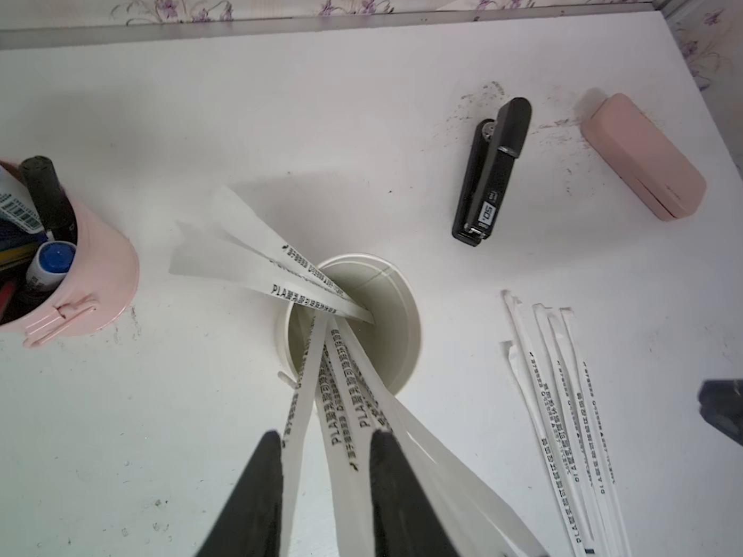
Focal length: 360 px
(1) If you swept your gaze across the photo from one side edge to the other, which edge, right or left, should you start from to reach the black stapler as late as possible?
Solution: left
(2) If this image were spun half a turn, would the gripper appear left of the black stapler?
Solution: no
